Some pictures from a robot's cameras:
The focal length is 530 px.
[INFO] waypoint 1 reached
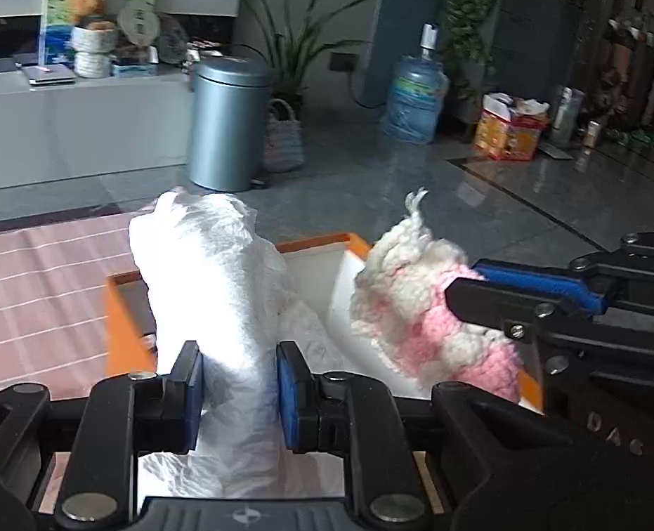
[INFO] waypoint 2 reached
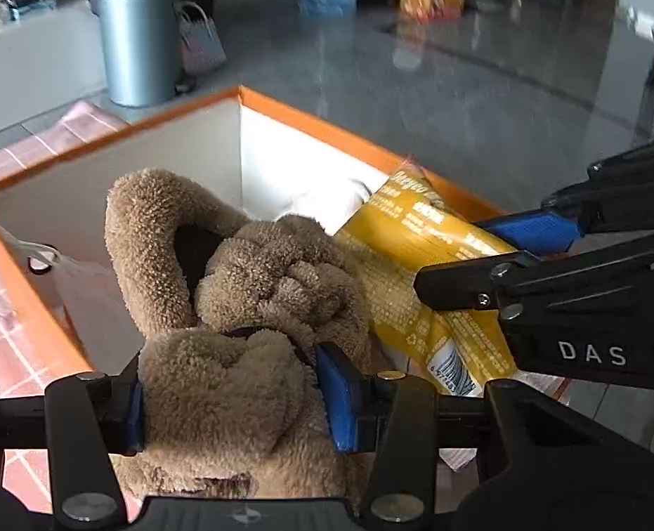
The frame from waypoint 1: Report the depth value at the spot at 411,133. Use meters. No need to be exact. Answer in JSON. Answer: {"result_m": 2.5}
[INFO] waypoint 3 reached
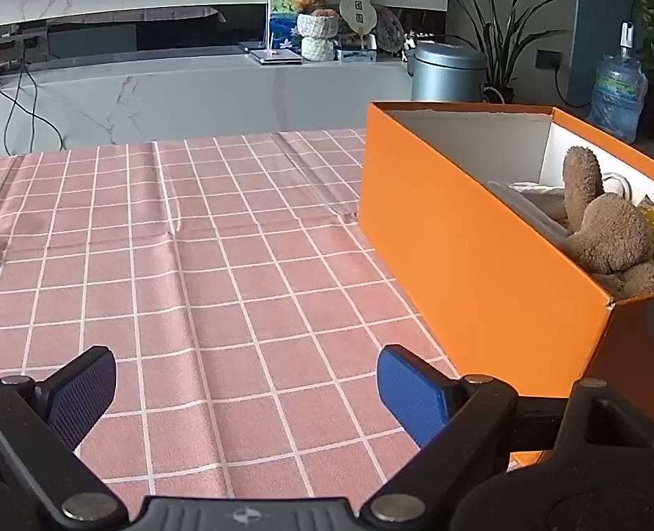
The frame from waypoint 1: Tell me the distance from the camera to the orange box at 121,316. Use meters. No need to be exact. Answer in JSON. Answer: {"result_m": 0.3}
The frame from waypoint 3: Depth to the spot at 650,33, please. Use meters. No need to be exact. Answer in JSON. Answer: {"result_m": 2.1}
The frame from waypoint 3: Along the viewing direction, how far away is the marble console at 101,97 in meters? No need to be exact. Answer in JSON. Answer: {"result_m": 1.5}
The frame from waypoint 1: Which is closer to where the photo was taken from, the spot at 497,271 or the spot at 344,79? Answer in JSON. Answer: {"result": "spot at 497,271"}
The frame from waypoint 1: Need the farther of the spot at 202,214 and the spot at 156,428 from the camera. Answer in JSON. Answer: {"result": "spot at 202,214"}
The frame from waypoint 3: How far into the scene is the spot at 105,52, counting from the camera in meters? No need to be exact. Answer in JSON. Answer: {"result_m": 1.6}
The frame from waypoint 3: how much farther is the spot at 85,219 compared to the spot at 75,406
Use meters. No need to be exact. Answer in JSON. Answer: {"result_m": 0.4}
